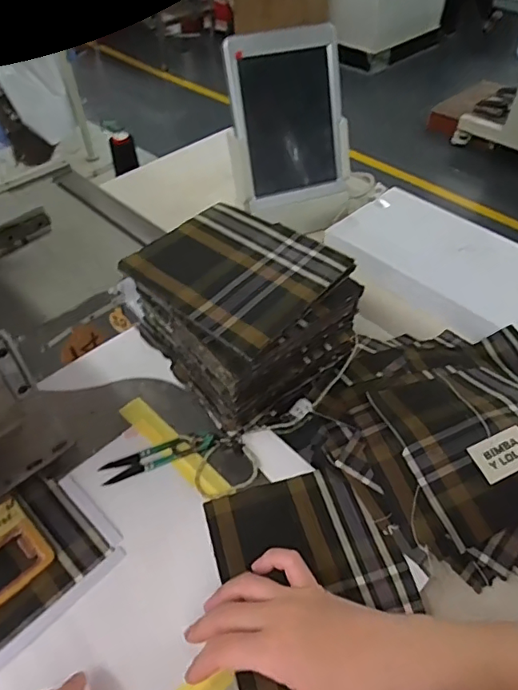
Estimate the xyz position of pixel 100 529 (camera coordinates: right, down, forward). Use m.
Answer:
(-0.133, 0.155, 0.432)

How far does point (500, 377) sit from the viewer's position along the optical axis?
521 millimetres

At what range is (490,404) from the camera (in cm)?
47.1

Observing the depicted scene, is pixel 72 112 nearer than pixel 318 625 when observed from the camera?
No

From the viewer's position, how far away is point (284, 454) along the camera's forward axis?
48.0cm

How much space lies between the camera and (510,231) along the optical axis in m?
2.102

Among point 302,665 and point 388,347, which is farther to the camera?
point 388,347

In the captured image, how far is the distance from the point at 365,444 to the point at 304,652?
0.201 metres

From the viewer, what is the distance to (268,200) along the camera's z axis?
0.758 meters

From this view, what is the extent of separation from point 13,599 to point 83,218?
51.6 cm

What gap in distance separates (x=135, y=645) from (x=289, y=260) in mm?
338

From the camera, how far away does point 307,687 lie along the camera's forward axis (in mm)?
302

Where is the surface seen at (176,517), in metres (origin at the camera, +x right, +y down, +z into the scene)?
(-0.071, 0.147, 0.440)

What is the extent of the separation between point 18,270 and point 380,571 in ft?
1.787

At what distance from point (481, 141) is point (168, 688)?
9.072 ft

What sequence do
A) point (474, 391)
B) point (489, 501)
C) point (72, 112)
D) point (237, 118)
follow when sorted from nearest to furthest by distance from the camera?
1. point (489, 501)
2. point (474, 391)
3. point (237, 118)
4. point (72, 112)

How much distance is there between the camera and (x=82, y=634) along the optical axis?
0.381m

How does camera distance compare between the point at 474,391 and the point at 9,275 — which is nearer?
the point at 474,391

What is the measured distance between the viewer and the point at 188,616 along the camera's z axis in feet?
1.275

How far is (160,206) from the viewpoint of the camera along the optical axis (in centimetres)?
87.9

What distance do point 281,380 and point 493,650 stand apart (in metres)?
0.255

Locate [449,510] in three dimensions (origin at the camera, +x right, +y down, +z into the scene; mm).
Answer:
(161, 140, 435)

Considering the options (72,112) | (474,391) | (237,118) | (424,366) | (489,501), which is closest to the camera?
(489,501)
